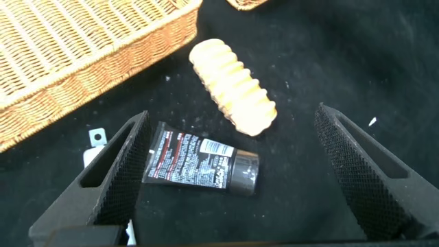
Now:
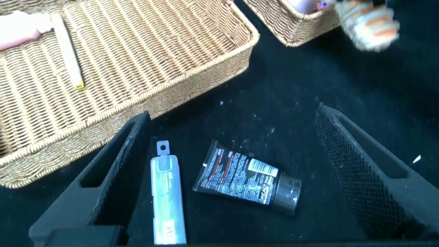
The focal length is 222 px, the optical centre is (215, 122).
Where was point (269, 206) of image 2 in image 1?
[226, 190]
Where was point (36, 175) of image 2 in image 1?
out of view
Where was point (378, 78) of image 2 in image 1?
[334, 41]
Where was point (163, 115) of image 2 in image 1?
[97, 98]
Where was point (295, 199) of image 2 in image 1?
[253, 178]
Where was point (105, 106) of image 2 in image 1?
[18, 92]
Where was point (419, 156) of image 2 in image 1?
[374, 118]
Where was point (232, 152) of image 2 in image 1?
[181, 134]
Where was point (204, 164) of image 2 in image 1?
[150, 150]
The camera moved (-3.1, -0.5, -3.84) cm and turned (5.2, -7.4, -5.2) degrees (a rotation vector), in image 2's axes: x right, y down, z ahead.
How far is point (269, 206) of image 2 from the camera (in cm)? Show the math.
In image 1: (226, 190)
Lens distortion: small
With the camera's turn undone = (226, 190) rotated by (-5.2, 7.4, 5.2) degrees = (248, 216)
Shift in x = 248 − 269 = -21 px
Pixels from centre = 248 − 215 = 33 px
Depth = (focal length × move right − pixels from centre × move ahead) / shift = (222 × (-3.1) − 33 × (-3.84)) / (-21) = (-688.2 − (-126.72)) / (-21) = -561.48 / (-21) = 26.7 cm
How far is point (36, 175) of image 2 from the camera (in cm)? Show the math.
In image 1: out of view, so can't triangulate
Depth by eye ≈ 27.6 cm
